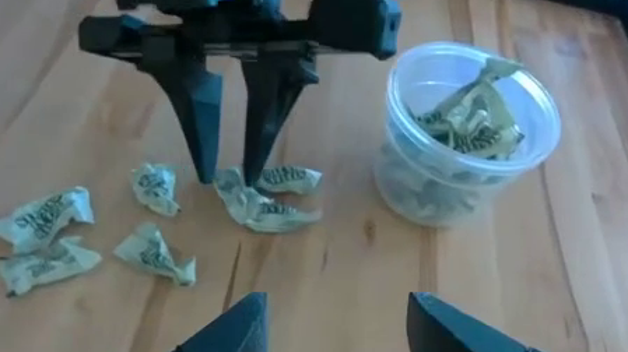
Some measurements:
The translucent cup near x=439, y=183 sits 18.2cm from the gripper's fingertips.
